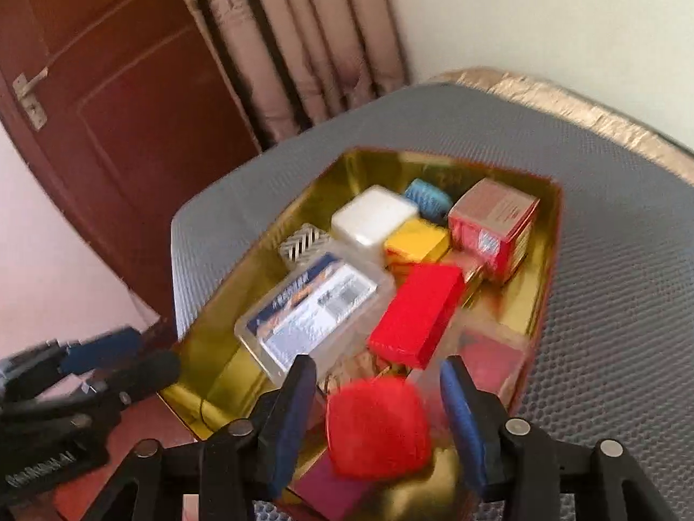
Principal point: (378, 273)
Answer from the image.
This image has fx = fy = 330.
Measured from the camera, what are the coordinates of the label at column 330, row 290 along x right, y down, z forward? Please use cm.

(-2.8, 0.5, 19.6)

